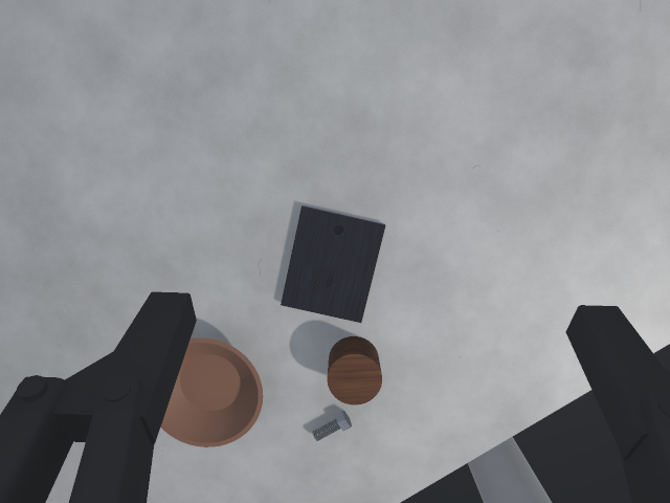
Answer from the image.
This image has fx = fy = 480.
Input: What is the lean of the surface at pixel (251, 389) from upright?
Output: 43°
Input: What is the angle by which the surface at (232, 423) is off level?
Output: 46°
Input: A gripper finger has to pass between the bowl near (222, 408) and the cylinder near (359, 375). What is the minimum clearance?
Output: 5.6 cm
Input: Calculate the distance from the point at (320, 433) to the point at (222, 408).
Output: 9.1 cm
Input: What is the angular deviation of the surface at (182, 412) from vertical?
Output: 46°
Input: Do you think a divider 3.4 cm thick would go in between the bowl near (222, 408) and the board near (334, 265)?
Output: yes
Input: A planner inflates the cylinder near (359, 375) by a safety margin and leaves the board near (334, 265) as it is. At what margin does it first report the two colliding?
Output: 1.5 cm
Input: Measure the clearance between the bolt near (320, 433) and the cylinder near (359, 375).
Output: 2.4 cm
